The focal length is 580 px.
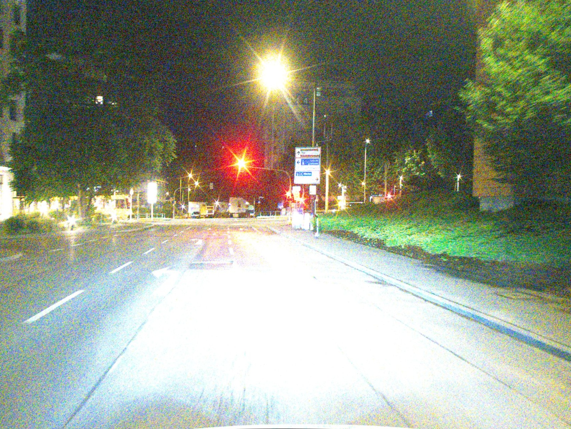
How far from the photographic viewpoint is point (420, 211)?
25449 mm

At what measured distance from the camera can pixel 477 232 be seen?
17.4m

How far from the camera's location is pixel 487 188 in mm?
21920

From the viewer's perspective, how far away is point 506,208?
19.4 m

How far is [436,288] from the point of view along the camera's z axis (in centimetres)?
1167

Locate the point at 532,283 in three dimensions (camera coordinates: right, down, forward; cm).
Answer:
(518, 137, 1212)

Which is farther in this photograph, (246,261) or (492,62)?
(246,261)

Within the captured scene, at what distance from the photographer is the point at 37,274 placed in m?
12.7

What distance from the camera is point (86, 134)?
1361 inches

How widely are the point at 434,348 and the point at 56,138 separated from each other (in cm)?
3374

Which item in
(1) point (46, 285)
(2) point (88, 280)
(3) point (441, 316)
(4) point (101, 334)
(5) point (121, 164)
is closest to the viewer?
(4) point (101, 334)

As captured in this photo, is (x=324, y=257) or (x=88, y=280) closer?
(x=88, y=280)

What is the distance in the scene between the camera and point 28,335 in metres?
6.77

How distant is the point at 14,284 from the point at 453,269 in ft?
34.4

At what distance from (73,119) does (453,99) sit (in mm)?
40725

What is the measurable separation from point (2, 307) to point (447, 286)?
327 inches

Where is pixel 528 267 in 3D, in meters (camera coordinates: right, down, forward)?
(5.56, 1.17, 13.23)

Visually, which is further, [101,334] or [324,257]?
[324,257]

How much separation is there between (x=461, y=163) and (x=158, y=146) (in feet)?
111

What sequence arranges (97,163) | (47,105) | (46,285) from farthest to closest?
(47,105), (97,163), (46,285)

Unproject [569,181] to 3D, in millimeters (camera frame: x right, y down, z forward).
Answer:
(5929, -651, 12078)

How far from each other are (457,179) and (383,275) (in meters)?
50.2

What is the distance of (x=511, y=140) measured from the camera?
12.0m
